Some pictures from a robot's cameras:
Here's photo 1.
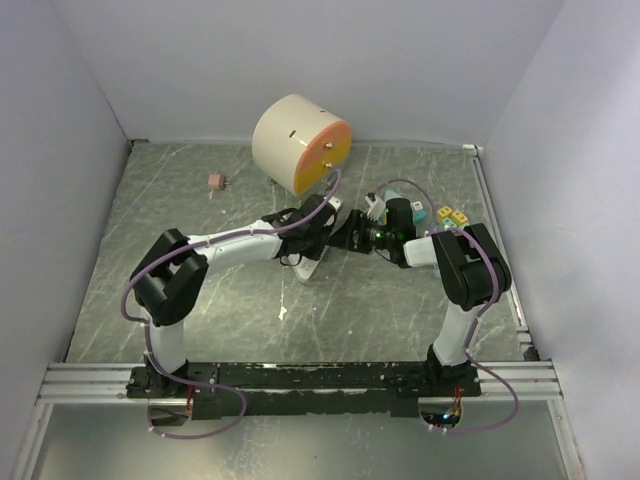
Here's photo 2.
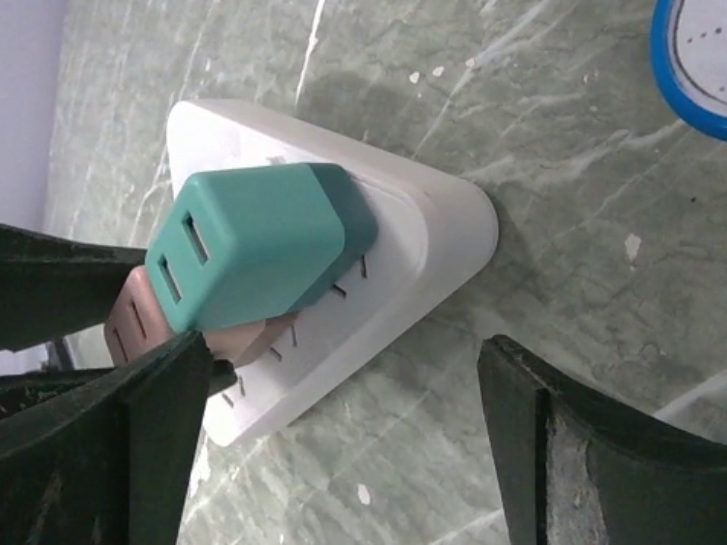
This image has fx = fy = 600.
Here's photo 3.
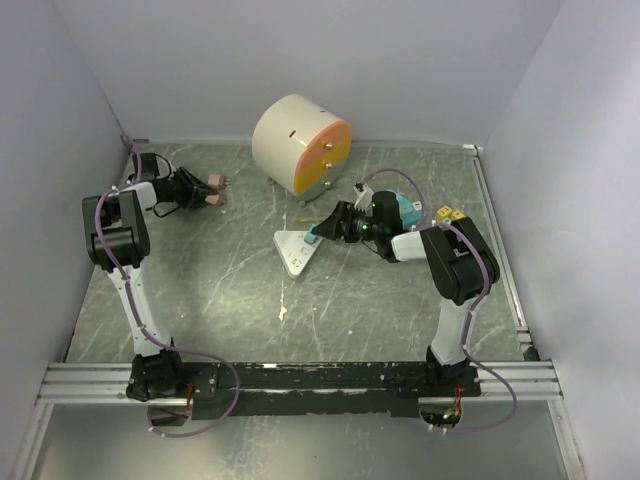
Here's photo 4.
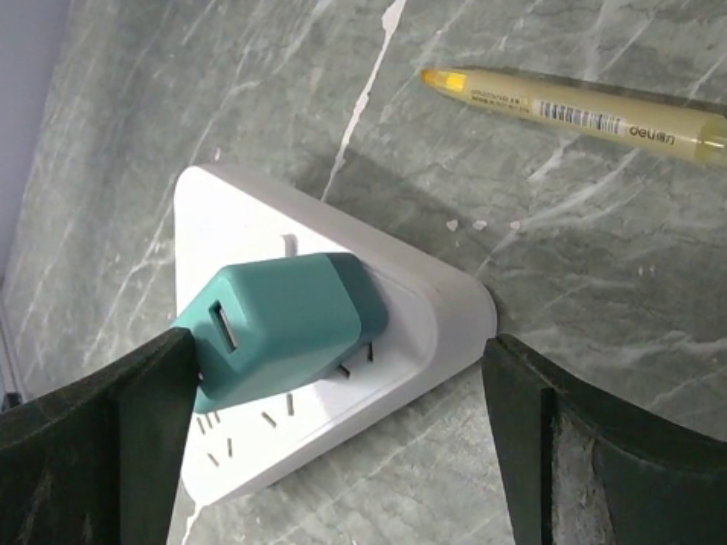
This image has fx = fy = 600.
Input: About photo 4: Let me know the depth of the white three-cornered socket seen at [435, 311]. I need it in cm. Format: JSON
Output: {"estimate_cm": 15.4}
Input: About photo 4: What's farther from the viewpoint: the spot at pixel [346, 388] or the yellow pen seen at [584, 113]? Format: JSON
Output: {"estimate": "spot at pixel [346, 388]"}
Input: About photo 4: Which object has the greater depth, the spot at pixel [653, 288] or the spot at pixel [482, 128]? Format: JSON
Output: {"estimate": "spot at pixel [482, 128]"}
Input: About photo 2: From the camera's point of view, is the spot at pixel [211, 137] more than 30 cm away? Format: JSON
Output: {"estimate": false}
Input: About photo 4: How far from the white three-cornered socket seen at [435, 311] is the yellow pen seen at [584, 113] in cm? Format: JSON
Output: {"estimate_cm": 6.4}
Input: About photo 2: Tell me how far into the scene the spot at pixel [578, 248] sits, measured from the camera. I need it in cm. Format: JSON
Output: {"estimate_cm": 14.7}
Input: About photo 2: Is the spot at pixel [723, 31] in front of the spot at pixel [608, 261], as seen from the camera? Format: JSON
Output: {"estimate": true}
